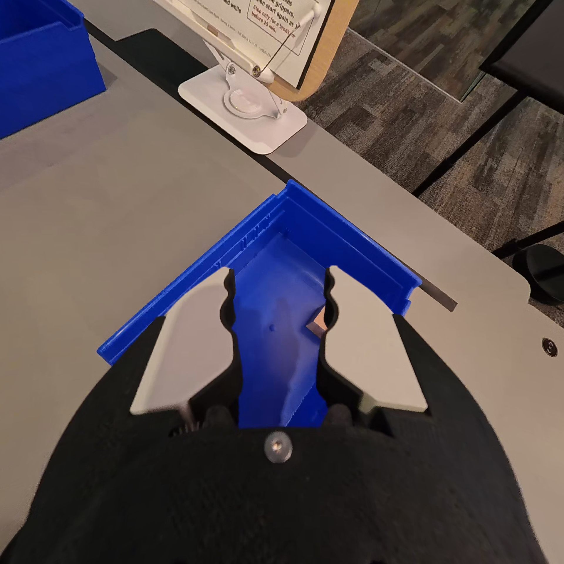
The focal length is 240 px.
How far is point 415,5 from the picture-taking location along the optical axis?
100.13 inches

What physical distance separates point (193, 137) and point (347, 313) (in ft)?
1.546

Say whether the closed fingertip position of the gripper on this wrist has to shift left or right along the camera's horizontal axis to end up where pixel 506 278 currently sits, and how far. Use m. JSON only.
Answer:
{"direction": "right", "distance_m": 0.436}

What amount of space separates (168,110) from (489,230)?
1.890m

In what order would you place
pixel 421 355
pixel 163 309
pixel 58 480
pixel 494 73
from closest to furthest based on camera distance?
pixel 58 480 < pixel 421 355 < pixel 163 309 < pixel 494 73

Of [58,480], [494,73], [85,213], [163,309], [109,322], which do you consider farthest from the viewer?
[494,73]

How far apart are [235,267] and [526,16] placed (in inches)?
28.53

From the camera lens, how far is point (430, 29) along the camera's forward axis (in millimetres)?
2406

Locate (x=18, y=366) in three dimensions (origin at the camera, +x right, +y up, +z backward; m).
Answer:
(-0.300, -0.097, -0.270)

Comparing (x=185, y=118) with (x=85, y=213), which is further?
(x=185, y=118)

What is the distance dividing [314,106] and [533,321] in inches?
69.25

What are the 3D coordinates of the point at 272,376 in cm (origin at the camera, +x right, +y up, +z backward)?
(-1.3, -12.6, -31.6)

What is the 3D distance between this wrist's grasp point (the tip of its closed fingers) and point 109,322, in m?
0.276

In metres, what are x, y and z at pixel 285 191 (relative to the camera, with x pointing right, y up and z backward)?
(0.004, 0.119, -0.312)

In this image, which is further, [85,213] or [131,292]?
[85,213]

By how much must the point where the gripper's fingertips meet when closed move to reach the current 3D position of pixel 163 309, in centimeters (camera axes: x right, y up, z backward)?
(-12.1, -3.4, -9.7)

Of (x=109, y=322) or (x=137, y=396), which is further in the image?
(x=109, y=322)

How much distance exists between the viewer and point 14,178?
1.116 ft

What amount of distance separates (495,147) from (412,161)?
0.868 m

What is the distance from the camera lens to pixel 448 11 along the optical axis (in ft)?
8.735

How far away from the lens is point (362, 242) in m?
0.305

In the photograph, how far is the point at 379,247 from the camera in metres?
0.297

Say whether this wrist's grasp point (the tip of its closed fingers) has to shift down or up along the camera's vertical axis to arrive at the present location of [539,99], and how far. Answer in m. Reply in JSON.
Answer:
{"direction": "up", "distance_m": 0.405}

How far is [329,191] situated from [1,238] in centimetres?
49.1

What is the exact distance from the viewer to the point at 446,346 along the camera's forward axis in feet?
1.261

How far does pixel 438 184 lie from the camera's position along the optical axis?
1.588m

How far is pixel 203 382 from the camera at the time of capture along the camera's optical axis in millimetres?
68
